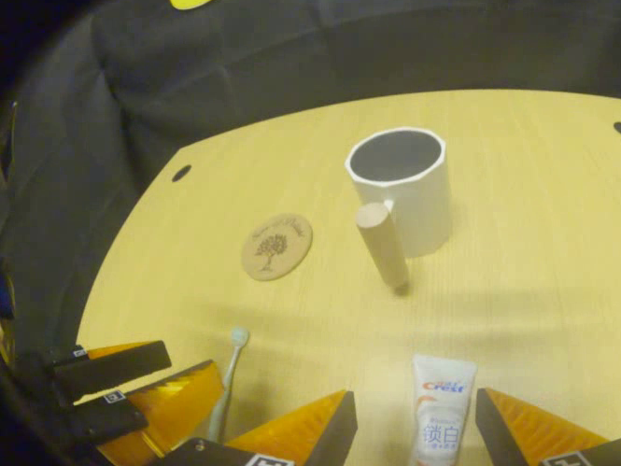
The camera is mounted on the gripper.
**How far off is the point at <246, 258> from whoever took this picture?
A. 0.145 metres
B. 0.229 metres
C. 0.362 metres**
C.

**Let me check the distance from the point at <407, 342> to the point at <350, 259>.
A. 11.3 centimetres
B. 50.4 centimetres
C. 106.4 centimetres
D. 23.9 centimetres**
A.

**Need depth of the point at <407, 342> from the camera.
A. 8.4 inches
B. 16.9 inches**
A.

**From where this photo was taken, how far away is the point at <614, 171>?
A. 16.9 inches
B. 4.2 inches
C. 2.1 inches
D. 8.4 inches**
D.

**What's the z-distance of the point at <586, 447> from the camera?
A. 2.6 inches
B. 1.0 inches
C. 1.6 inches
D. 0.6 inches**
C.

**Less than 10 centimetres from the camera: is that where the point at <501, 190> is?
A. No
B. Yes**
A.

